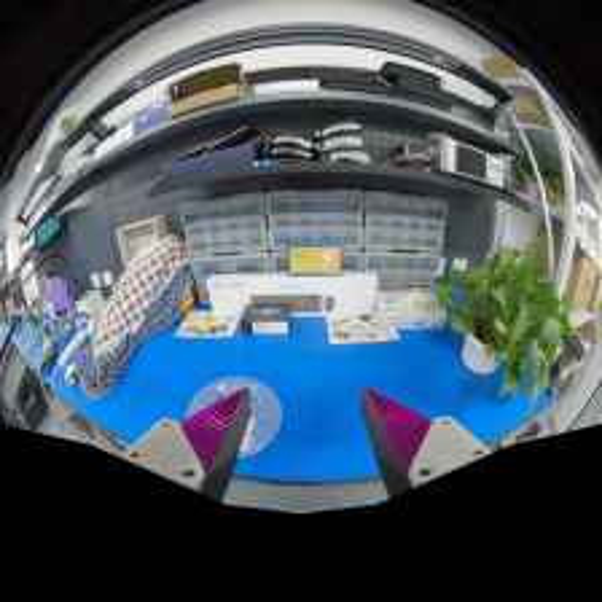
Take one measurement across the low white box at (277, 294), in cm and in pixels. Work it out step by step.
True span: about 52.3 cm
Opposite edges: (211, 296), (375, 293)
Span in the image = sqrt((375 - 211)^2 + (296 - 293)^2) = 164 px
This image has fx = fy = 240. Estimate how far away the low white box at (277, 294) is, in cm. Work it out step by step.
Distance = focal length * true span / span in the image = 240 * 52.3 / 164 = 76.5 cm
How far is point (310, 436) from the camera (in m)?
0.40
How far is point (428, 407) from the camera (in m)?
0.42
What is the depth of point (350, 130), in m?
0.49
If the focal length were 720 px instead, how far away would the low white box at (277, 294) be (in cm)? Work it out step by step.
Distance = focal length * true span / span in the image = 720 * 52.3 / 164 = 229.6 cm
